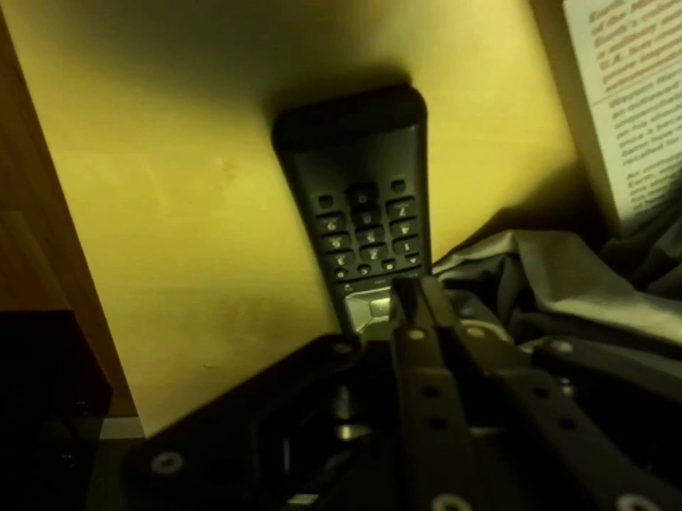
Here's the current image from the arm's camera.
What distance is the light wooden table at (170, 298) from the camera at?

0.255 m

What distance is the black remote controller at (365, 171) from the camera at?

0.176 m

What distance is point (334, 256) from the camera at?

0.203 m

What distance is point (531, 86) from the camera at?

0.187 m

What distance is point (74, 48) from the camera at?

0.158 m

